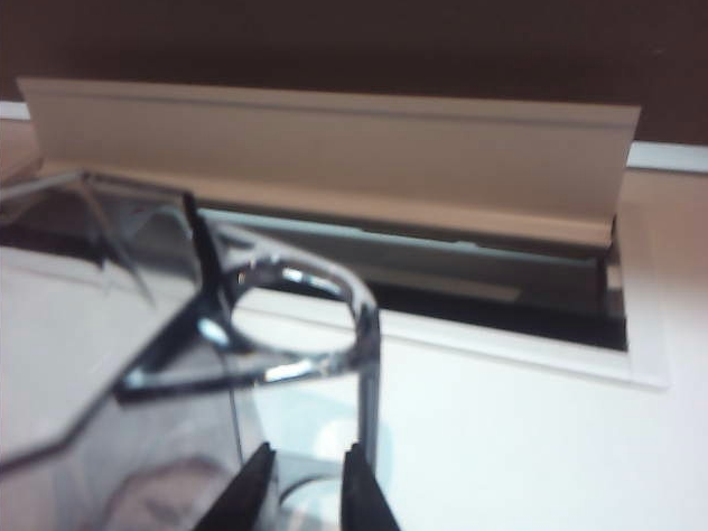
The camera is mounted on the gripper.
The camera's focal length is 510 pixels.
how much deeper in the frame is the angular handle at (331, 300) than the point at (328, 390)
3.7 centimetres.
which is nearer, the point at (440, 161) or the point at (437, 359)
The point at (437, 359).
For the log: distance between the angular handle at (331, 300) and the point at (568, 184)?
13.1 centimetres.
